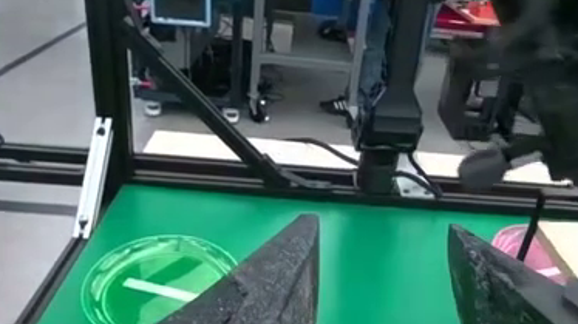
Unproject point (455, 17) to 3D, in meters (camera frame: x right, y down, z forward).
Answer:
(0.978, -0.849, 2.846)

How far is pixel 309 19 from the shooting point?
126.28 inches

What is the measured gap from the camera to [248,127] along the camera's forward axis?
2604 mm

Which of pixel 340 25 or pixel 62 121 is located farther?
pixel 340 25

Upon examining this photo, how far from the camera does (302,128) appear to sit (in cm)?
263.1

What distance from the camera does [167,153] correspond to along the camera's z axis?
751 mm

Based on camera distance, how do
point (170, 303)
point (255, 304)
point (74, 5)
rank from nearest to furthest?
point (255, 304), point (170, 303), point (74, 5)

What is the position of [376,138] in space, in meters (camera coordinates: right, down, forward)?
(0.114, -0.031, 0.645)

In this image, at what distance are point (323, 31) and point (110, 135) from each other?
8.227 ft

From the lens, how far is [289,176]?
0.684 m

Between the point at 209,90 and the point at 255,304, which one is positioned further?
the point at 209,90

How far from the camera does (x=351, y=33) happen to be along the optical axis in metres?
2.836

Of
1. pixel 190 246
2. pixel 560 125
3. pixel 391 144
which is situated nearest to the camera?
pixel 560 125

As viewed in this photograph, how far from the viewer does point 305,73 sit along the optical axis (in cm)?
337.2

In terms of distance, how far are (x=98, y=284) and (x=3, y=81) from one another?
276.1 centimetres

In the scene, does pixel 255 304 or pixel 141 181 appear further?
pixel 141 181

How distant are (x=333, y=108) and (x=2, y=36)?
226.7 cm

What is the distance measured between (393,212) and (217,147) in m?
0.286

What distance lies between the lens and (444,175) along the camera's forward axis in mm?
735

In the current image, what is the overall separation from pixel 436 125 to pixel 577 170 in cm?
268.1

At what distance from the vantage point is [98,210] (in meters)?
0.611

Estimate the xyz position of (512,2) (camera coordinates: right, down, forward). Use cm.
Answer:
(13.8, -9.9, 29.6)

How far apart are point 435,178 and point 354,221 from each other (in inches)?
6.46
